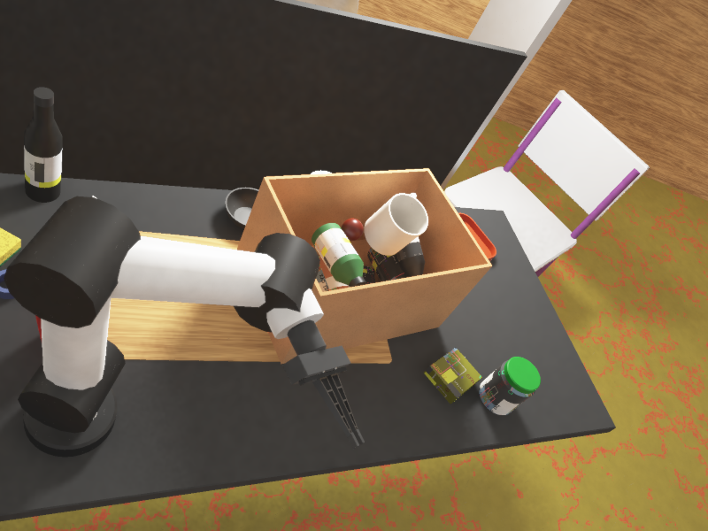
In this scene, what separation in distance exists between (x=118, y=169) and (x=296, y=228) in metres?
0.616

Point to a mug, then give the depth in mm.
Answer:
(387, 229), 1136 mm

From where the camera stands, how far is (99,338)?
2.406ft

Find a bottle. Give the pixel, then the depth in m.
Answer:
[339,255], 1.098 m

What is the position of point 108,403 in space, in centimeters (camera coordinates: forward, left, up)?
(92.6, 37.2, -20.8)

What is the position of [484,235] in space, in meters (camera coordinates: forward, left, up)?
(1.553, -0.331, 0.075)

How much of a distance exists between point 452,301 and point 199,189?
585mm

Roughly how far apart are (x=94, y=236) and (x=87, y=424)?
314mm

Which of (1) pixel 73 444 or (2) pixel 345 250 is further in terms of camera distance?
(2) pixel 345 250

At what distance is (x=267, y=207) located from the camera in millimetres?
1085

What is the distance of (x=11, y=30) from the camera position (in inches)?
48.01

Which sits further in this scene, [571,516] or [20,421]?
[571,516]

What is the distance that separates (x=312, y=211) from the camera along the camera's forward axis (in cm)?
122.4

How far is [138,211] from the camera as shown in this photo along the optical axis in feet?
3.984

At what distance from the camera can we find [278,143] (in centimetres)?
165.0

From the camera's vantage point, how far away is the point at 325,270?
3.919 ft

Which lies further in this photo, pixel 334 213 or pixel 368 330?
pixel 334 213

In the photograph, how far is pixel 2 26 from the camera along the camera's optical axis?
47.61 inches

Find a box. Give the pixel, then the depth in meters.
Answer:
[452, 375], 1.220 meters

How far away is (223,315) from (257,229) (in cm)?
17.2
